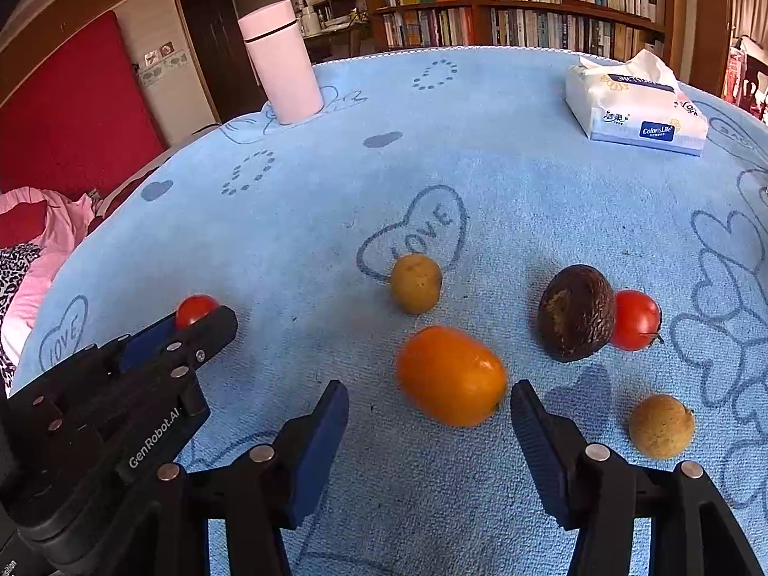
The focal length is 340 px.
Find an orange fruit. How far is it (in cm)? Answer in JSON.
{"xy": [451, 375], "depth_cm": 11.2}
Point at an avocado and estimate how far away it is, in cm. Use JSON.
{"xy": [576, 312], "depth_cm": 12.3}
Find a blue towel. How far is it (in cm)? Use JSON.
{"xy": [485, 205], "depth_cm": 20.2}
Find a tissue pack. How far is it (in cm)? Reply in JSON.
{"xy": [636, 107], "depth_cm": 20.4}
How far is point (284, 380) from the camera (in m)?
0.149
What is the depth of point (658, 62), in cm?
20.6
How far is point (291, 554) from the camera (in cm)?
10.0
